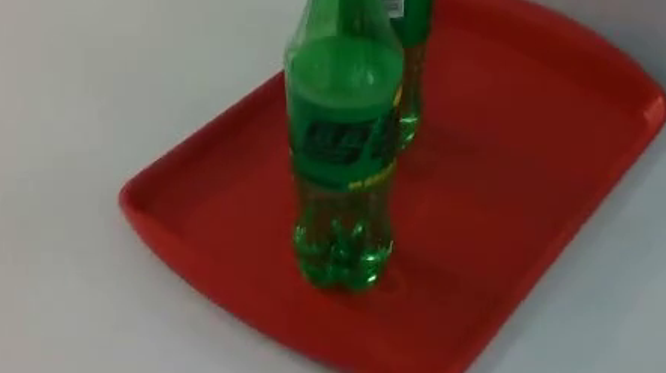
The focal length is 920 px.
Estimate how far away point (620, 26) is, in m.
0.723
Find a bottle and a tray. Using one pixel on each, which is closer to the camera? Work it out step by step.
Bottle: pixel (344, 56), depth ≈ 44.5 cm
Tray: pixel (541, 115), depth ≈ 68.9 cm
Depths: 44.5 < 68.9
Closer: bottle
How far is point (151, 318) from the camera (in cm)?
54.2
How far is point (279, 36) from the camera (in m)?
0.741
